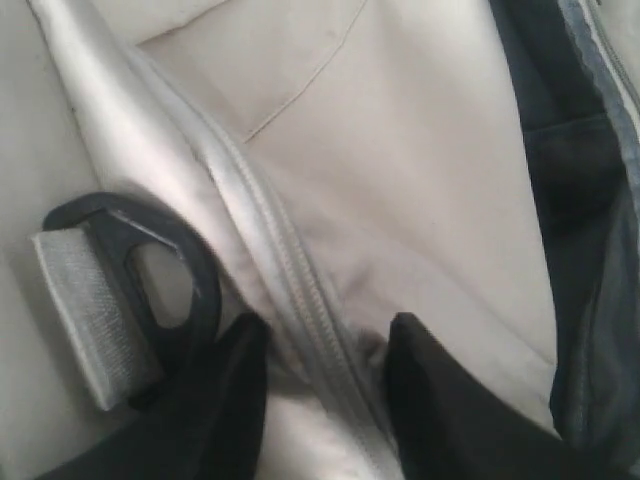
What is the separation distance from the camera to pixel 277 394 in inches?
4.43

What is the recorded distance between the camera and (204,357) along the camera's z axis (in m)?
0.095

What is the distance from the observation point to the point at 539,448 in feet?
0.215

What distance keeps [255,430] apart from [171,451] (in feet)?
0.117

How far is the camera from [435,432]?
7.5 centimetres

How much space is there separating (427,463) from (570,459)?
2.3cm

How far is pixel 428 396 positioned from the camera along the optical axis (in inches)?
3.24

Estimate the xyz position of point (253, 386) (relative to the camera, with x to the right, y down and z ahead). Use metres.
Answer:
(-0.013, 0.033, 0.096)

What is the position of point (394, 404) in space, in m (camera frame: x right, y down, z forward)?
(0.016, 0.039, 0.105)

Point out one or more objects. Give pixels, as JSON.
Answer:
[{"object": "grey zipper ridge", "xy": [291, 281]}, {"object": "black strap ring", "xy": [195, 271]}]

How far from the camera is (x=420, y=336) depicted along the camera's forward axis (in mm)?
102

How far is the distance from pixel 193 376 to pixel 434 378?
4.2 centimetres

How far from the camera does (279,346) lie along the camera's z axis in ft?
0.356

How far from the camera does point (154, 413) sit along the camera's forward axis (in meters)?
0.076

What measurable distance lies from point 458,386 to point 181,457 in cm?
4.5
